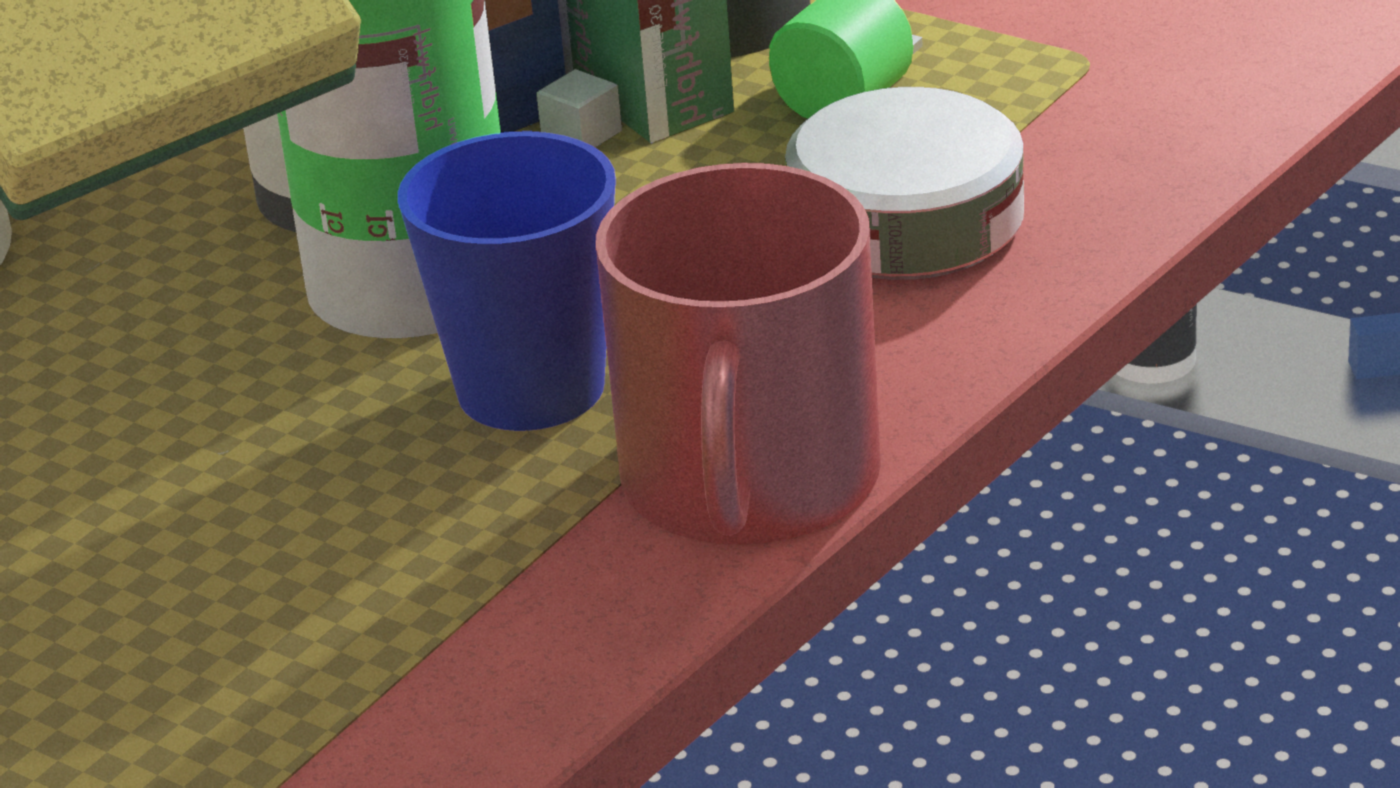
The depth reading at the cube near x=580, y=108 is 122.6 cm.
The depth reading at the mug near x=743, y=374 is 98.9 cm.
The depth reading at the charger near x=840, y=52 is 121.8 cm.
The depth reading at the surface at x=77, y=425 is 110.9 cm.
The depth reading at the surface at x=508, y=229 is 110.4 cm.
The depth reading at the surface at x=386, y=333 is 114.0 cm.
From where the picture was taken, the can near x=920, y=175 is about 113.8 cm away.
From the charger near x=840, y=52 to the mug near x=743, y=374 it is 26.3 cm.
